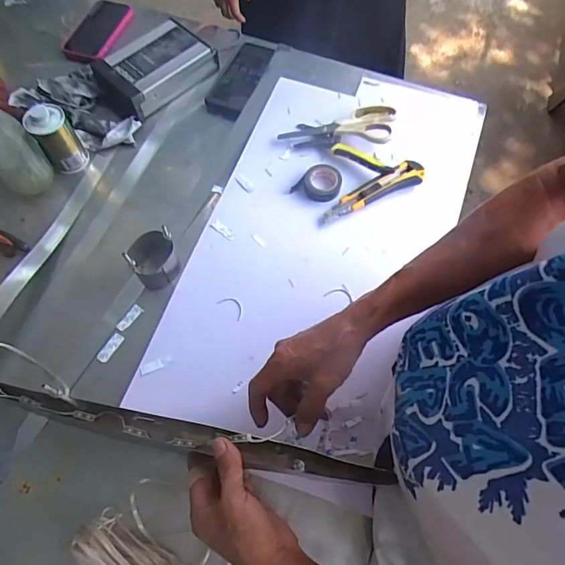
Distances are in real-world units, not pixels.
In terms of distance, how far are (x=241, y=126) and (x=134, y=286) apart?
0.33 metres

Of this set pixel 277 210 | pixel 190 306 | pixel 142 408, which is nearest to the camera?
pixel 142 408

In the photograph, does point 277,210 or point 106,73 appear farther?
point 106,73

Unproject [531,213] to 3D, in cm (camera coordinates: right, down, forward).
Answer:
(22.2, -6.2, 37.5)

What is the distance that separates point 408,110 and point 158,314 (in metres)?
0.51

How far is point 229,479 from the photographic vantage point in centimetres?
38.7

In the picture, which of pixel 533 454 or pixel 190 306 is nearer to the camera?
pixel 533 454

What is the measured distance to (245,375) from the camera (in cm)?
52.1

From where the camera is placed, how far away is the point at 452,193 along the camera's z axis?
0.63 meters

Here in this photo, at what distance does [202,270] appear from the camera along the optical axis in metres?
0.58

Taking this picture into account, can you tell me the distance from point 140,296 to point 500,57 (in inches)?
79.84

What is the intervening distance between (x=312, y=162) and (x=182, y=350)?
35.2 cm

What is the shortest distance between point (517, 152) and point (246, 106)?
1392 millimetres

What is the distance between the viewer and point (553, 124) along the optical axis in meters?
1.67

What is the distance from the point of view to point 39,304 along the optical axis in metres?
0.56

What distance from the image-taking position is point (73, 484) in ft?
1.56

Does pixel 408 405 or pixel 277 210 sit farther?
pixel 277 210

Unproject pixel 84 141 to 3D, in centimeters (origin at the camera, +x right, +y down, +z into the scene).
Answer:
(-32.6, -23.1, 69.2)

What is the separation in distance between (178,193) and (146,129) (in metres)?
0.14

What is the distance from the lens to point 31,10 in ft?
2.85

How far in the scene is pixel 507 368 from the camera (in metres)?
0.28

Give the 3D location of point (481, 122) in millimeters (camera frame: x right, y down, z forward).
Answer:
(337, -272, 713)

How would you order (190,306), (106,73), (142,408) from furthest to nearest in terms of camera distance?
(106,73)
(190,306)
(142,408)
